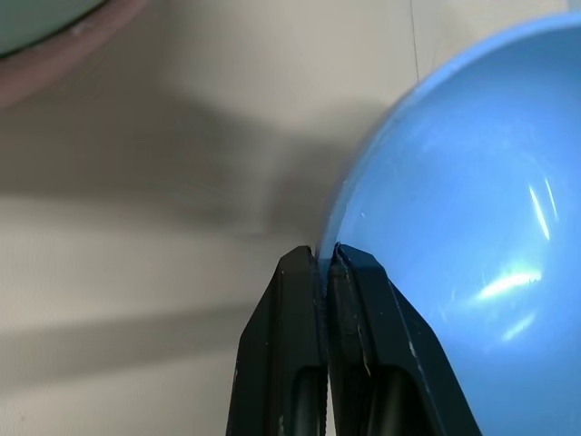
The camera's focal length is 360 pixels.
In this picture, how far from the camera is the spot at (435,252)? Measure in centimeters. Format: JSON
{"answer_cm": 12.1}

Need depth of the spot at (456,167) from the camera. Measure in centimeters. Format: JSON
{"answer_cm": 11.8}

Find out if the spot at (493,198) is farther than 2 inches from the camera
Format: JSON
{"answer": true}

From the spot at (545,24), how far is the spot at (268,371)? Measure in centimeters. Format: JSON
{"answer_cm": 10.2}

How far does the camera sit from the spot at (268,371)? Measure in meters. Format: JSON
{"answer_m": 0.061}

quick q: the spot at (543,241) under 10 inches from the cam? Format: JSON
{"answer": true}

